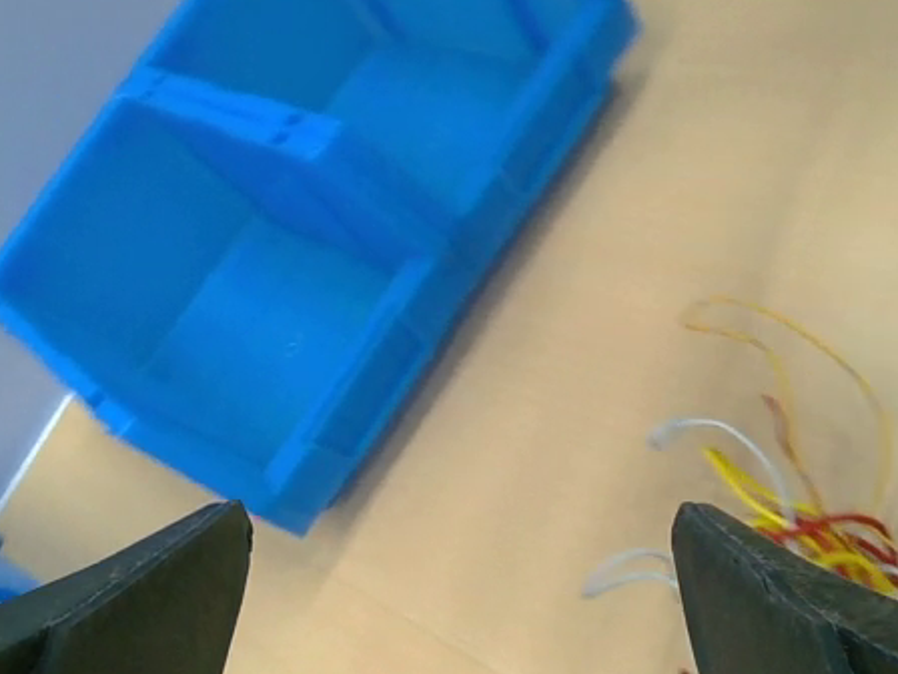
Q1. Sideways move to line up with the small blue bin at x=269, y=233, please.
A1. Left 14 cm.

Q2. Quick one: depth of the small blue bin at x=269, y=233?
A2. 51 cm.

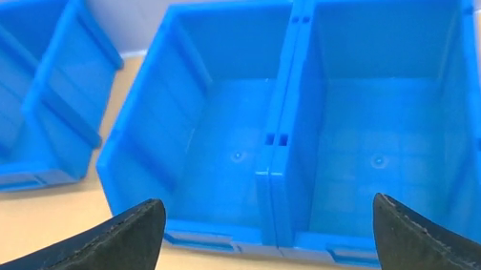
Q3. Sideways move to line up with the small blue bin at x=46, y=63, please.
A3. Left 24 cm.

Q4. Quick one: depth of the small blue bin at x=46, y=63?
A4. 40 cm.

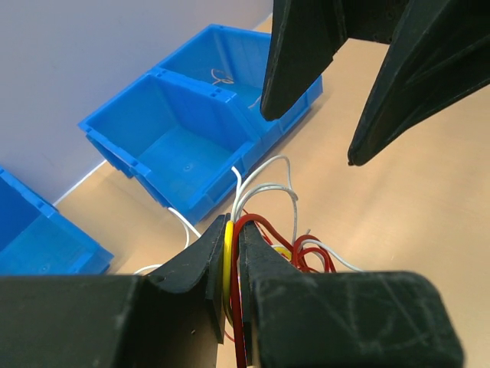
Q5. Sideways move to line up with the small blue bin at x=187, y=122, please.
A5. Left 10 cm.

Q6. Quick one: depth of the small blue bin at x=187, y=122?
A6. 53 cm.

